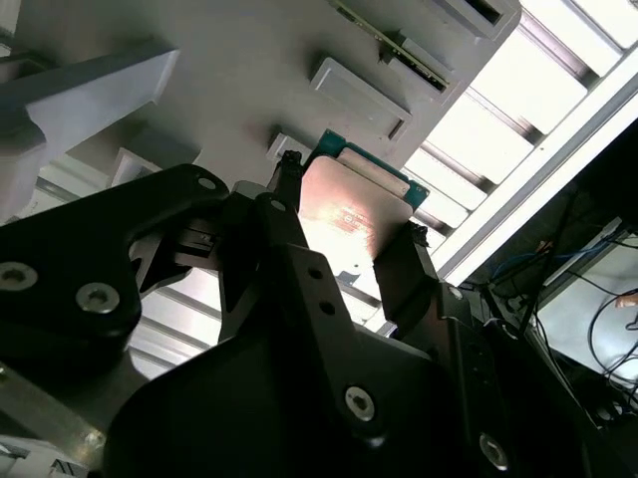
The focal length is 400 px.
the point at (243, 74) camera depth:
21.6 cm
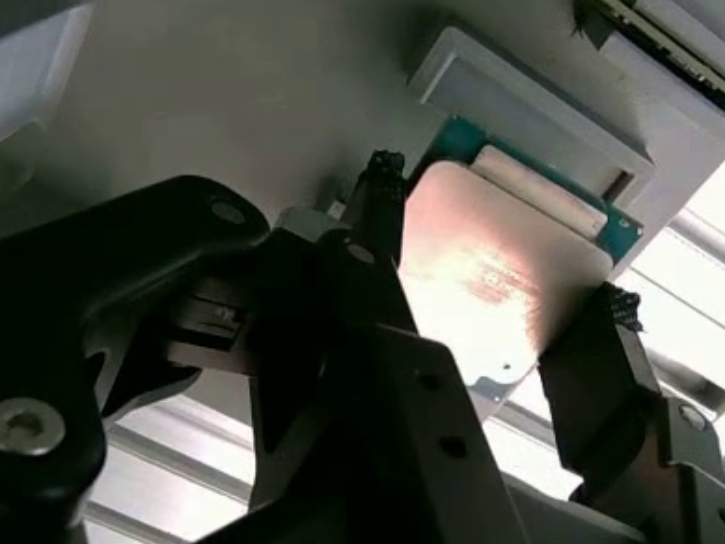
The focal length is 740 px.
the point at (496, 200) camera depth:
13.5 cm
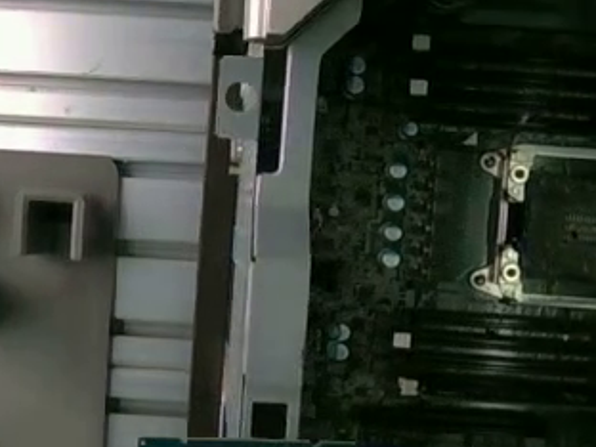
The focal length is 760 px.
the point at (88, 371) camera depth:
36.6 cm
